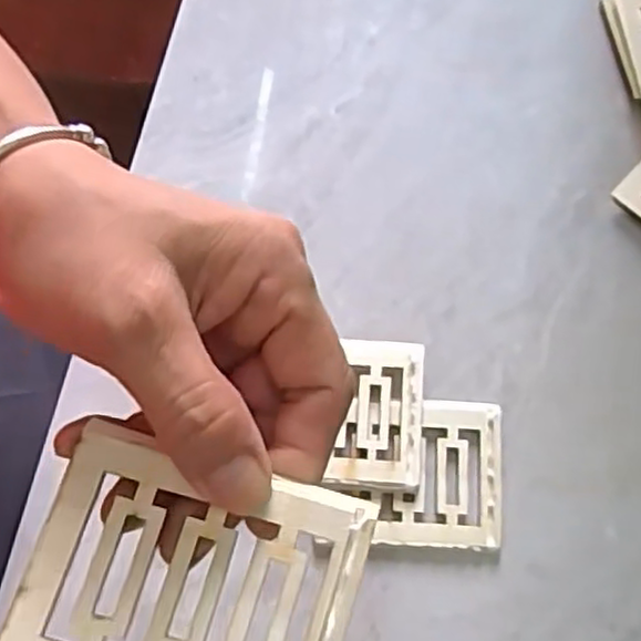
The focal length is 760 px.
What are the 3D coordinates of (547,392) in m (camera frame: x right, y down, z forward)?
(0.105, 0.033, 0.345)

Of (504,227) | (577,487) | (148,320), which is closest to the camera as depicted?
(148,320)

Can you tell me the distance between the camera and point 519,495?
0.331 metres

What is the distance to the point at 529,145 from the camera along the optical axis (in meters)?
0.383

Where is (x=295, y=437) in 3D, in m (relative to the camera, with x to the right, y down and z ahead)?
(-0.006, 0.032, 0.204)

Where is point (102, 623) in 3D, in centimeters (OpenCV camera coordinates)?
(-5.4, 7.6, 18.9)

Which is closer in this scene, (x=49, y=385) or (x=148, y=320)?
(x=148, y=320)

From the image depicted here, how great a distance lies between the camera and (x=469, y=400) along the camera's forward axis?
1.130ft

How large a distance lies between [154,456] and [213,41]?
26.0 cm

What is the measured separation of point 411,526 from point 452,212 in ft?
0.500

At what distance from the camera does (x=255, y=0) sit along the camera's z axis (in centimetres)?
39.9

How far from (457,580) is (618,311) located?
147 mm

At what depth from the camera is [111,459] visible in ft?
0.656

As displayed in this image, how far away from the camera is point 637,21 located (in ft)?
1.294

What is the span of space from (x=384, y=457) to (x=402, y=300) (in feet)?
0.249

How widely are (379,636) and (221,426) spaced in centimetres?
17.3

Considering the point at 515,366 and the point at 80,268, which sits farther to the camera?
the point at 515,366

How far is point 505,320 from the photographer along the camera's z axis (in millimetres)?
355

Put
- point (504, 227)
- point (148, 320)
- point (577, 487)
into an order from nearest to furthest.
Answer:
1. point (148, 320)
2. point (577, 487)
3. point (504, 227)

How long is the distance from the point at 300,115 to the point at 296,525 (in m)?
0.243

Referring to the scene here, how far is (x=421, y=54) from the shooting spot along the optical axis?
396 mm

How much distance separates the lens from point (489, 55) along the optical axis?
0.394 m
